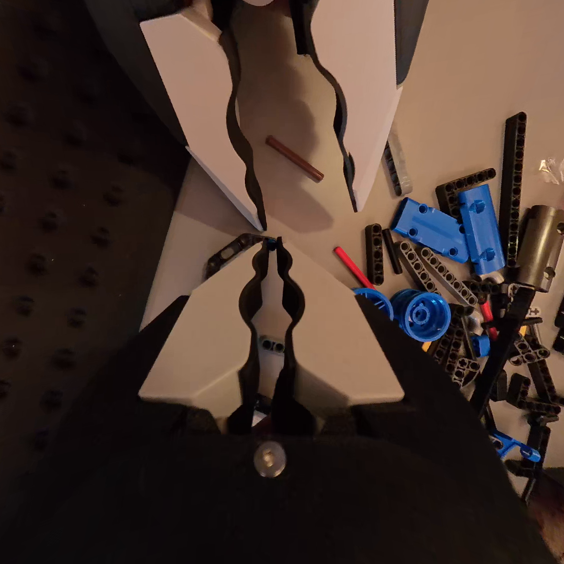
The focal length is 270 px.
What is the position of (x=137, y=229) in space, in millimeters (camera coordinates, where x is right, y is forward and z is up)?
(-76, 139, 28)

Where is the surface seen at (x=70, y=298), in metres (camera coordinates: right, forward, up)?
(-0.106, 0.134, -0.008)

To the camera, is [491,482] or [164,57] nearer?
[491,482]

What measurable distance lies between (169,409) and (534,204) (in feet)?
0.858

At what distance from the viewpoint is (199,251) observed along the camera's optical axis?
162 millimetres

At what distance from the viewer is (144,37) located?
0.083m

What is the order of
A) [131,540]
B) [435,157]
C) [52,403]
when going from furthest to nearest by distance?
1. [435,157]
2. [52,403]
3. [131,540]

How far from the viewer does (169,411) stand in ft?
0.201

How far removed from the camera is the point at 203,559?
0.133 feet

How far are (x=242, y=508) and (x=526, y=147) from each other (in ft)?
0.870

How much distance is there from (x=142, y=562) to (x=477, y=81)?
270 millimetres

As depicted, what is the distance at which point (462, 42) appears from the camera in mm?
177

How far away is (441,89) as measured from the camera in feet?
0.583

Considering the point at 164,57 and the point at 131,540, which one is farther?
the point at 164,57

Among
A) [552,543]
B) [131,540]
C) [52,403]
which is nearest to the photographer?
[131,540]

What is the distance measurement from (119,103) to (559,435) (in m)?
0.373

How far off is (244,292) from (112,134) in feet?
0.359

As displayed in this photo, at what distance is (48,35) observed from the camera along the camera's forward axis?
0.119 m

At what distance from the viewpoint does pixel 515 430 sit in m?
0.219

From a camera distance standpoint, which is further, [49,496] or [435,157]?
[435,157]

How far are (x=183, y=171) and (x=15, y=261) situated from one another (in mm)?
93

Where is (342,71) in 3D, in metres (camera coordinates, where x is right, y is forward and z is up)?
(0.021, 0.092, 0.073)

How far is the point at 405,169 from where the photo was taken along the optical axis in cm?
17.3
